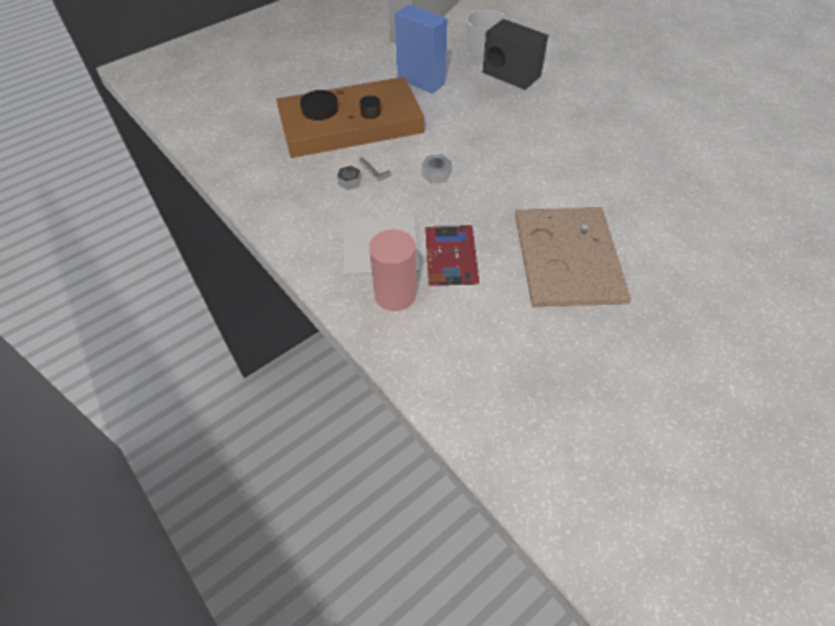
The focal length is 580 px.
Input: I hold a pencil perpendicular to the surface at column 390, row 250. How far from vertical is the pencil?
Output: Approximately 0°
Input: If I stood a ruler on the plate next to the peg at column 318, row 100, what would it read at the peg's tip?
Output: Approximately 13 mm
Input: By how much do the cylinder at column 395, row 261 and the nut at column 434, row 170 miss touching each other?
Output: Approximately 151 mm
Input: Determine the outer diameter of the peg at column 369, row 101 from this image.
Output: Approximately 27 mm
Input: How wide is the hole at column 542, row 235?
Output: Approximately 24 mm
